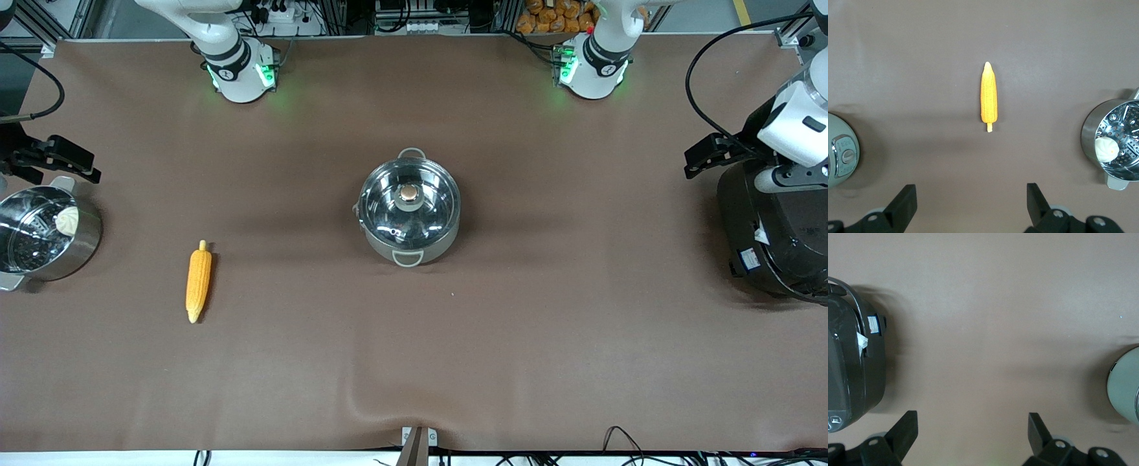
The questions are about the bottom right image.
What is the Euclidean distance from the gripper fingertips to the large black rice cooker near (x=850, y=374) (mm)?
Around 411 millimeters, I'd say.
